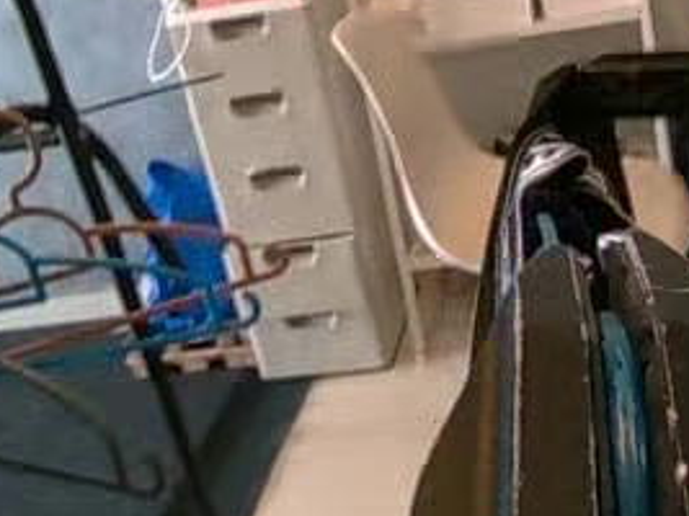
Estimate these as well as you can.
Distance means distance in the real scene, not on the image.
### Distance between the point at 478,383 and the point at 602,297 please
1.6 centimetres

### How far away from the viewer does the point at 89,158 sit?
88.1 centimetres

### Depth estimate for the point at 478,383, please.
8.5 centimetres

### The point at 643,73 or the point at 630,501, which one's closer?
The point at 630,501

